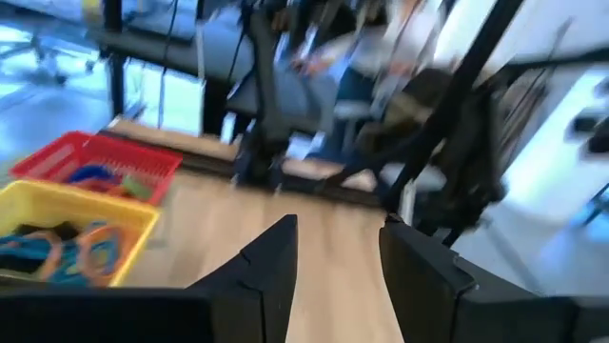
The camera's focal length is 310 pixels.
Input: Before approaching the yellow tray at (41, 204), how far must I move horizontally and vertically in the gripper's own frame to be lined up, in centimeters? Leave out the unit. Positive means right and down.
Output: (-31.9, 9.8)
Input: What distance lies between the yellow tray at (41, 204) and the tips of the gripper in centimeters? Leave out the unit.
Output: 40.0
